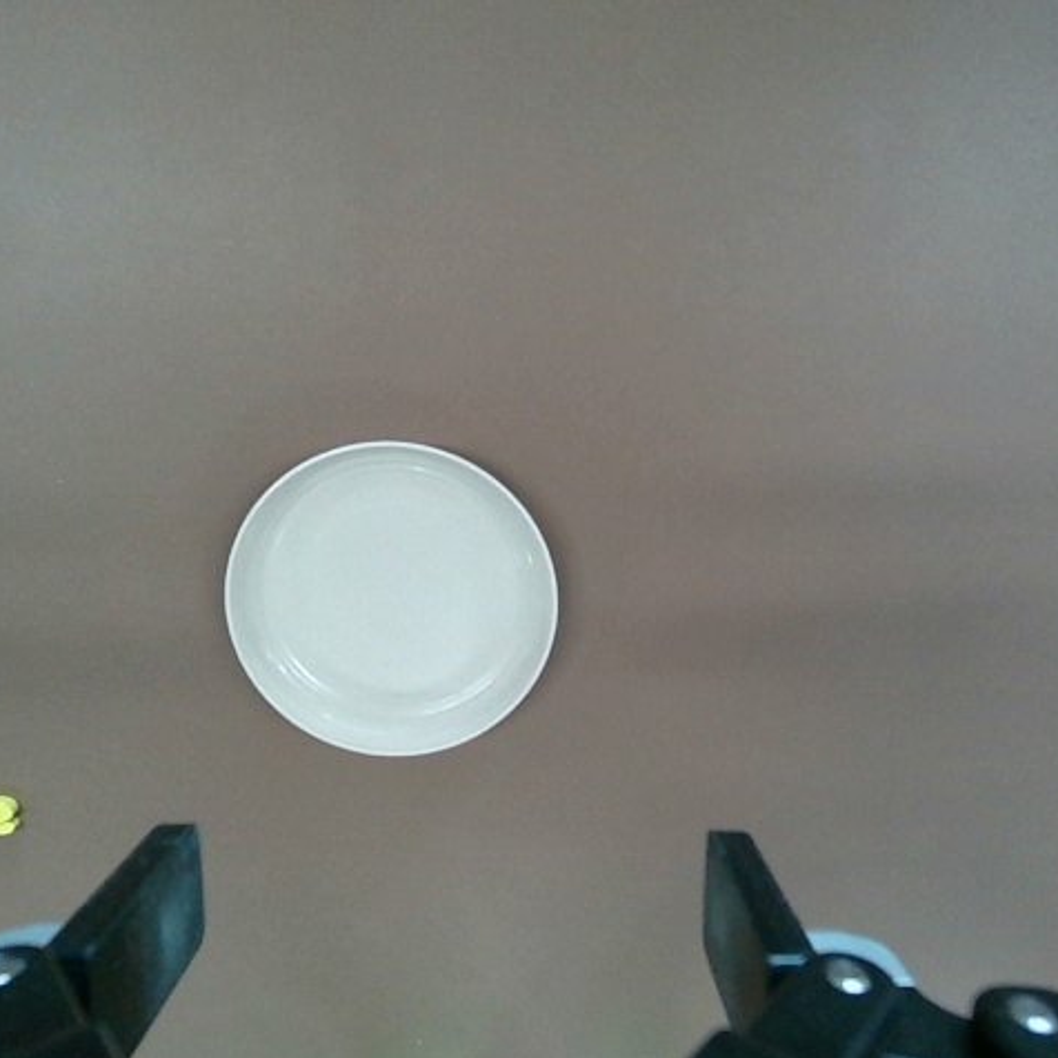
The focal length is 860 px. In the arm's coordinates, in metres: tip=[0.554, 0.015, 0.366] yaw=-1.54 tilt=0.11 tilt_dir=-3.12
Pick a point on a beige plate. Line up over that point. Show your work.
Beige plate: at (394, 596)
Spot straight below the gripper: (494, 502)
Gap right in the image ≈ -0.063 m
Gap up in the image ≈ -0.061 m
Image right, in the arm's axes = (cos(yaw), sin(yaw)) = (cos(-1.54), sin(-1.54)) = (0.031, -1.000)
Image up, in the arm's axes = (-sin(yaw), cos(yaw)) = (1.000, 0.031)
Move = gap right × image right + gap up × image up = -0.063 × (0.031, -1.000) + (-0.061) × (1.000, 0.031) = (-0.063, 0.061) m
Goal = tip + move = (0.554, 0.015) + (-0.063, 0.061) = (0.491, 0.076) m
Length of the move = √((-0.063)² + 0.061²) = 0.088 m
Lined up already (within 0.02 m)? 0.088 ≥ 0.02, so no
